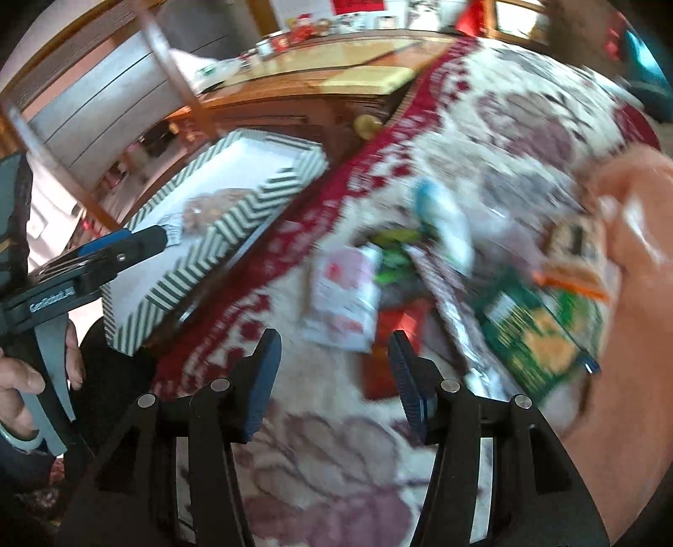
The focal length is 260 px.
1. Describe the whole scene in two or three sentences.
Several packaged items in green, red, white and silver wrappings are gathered on a red-and-cream floral cloth, next to a large peach-coloured item on the right. On the left are an open box with a green-and-white striped border, a wooden chair and a hand holding a dark device. A wooden table with various items on it stands in the background, and black gripper fingers reach in from the bottom.
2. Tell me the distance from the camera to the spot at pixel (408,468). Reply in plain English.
The spot at pixel (408,468) lies at roughly 13.4 centimeters from the camera.
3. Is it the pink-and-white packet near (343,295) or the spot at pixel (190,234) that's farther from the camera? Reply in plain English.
Of the pink-and-white packet near (343,295) and the spot at pixel (190,234), the one with the larger depth is the spot at pixel (190,234).
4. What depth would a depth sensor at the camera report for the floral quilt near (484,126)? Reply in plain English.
Relative to the camera, the floral quilt near (484,126) sits at a depth of 30.1 centimeters.
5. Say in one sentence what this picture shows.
A gripper's two black fingers point toward an assortment of colourful packets lying on a floral-patterned fabric, with a striped box off to the left.
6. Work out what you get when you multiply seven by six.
Seven multiplied by six is forty-two.
